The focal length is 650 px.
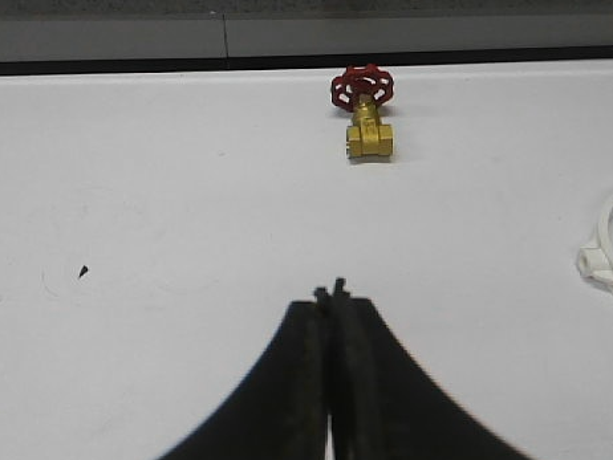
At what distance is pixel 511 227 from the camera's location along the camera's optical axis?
44.7 centimetres

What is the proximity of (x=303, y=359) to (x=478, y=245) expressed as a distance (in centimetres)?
35.6

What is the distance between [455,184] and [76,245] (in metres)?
0.27

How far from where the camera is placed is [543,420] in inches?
13.78

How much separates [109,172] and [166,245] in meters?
0.09

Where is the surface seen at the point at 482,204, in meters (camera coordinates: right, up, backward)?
(0.126, 0.018, -0.462)

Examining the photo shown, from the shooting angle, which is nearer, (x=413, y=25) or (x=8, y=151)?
(x=8, y=151)

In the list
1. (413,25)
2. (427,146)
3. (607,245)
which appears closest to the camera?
(607,245)

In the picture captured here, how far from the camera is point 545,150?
1.645 feet

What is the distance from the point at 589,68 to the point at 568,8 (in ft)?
0.21

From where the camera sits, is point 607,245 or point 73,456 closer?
point 73,456

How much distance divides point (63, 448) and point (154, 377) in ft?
0.18

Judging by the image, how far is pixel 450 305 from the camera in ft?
1.32

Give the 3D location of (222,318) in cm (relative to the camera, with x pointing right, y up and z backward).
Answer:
(-5.1, -5.4, -40.0)

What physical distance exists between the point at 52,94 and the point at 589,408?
474 mm

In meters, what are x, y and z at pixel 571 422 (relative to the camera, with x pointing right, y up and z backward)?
(0.140, -0.101, -0.349)

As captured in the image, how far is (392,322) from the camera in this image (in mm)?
396

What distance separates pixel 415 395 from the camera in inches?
3.40

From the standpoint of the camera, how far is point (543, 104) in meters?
0.54

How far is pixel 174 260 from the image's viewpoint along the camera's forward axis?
0.43m

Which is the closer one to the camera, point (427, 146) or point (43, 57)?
point (427, 146)

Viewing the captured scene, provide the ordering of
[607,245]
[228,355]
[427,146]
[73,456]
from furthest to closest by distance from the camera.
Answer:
[427,146]
[607,245]
[228,355]
[73,456]

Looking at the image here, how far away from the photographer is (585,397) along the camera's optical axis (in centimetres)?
35.9
